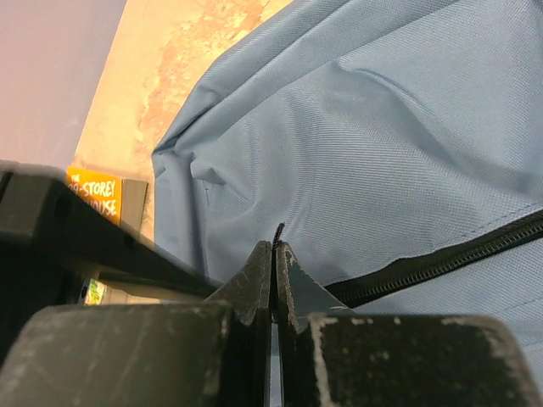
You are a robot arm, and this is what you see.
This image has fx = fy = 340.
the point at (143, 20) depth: 403 mm
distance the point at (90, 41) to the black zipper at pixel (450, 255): 488 mm
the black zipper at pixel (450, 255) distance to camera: 185 mm
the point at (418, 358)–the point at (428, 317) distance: 4 mm
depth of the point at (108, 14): 433 mm
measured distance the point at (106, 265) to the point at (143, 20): 393 mm
